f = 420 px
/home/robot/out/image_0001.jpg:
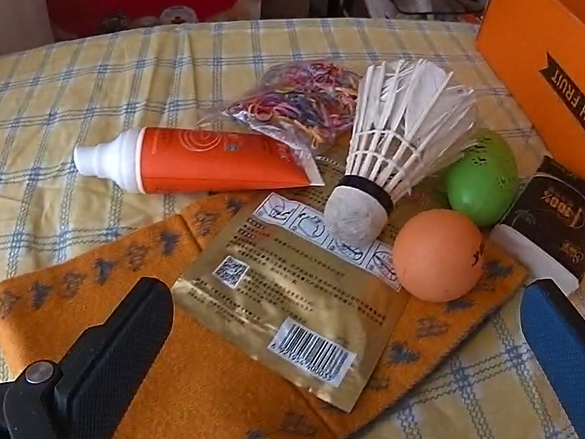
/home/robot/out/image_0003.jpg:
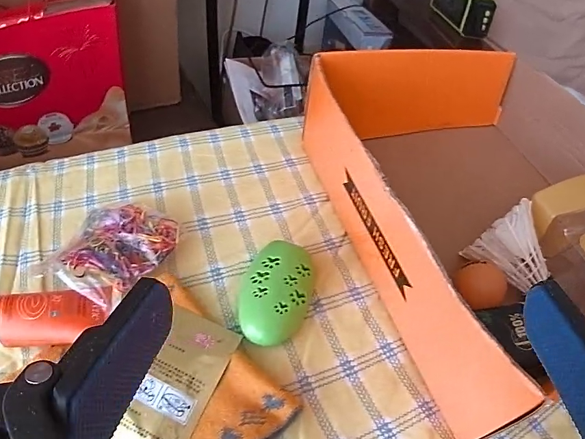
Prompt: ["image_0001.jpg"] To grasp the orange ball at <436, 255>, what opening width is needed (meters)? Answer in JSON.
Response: {"estimate_m": 0.036}

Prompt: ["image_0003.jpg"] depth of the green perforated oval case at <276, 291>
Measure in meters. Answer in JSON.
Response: {"estimate_m": 0.243}

